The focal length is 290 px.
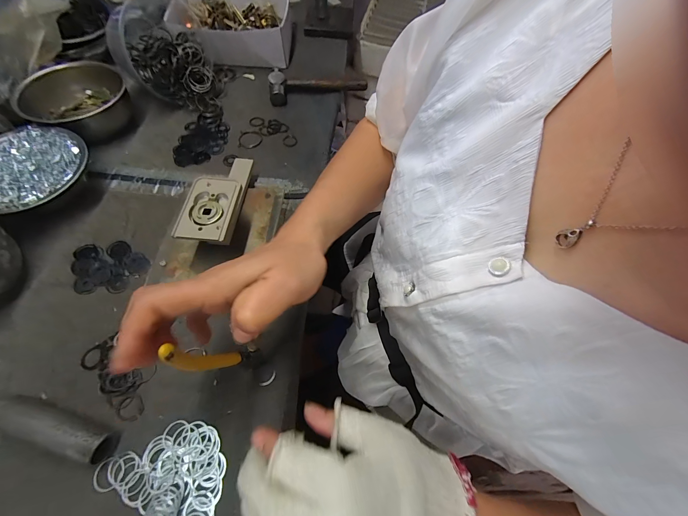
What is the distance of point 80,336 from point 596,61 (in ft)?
1.494

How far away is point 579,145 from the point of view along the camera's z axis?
0.516ft

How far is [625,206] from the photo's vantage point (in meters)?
0.142

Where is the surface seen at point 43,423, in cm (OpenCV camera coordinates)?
(-24.1, 13.2, 23.1)

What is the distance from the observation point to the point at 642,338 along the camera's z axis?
0.132m

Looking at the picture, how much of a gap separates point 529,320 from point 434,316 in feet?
0.208

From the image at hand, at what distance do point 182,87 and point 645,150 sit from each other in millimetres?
534

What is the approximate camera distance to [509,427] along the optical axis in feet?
0.591

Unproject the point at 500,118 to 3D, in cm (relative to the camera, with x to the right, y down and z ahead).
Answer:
(9.9, -8.9, 18.4)

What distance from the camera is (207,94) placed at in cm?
45.9

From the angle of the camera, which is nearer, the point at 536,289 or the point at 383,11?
the point at 536,289

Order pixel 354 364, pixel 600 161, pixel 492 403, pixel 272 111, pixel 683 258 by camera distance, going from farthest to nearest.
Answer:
pixel 272 111, pixel 354 364, pixel 492 403, pixel 600 161, pixel 683 258

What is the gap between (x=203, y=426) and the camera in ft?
0.841

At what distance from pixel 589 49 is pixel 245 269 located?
0.226 m

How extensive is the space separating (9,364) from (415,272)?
382mm

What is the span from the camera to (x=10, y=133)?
1.149 feet

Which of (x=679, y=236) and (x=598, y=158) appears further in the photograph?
(x=598, y=158)

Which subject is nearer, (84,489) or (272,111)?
(84,489)

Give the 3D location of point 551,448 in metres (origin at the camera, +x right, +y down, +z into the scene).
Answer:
(0.120, 0.110, 0.166)

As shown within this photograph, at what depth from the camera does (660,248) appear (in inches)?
5.16

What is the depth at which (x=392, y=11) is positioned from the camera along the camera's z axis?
3.114 ft

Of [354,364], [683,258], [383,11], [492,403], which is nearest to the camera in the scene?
[683,258]

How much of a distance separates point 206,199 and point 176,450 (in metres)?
0.231
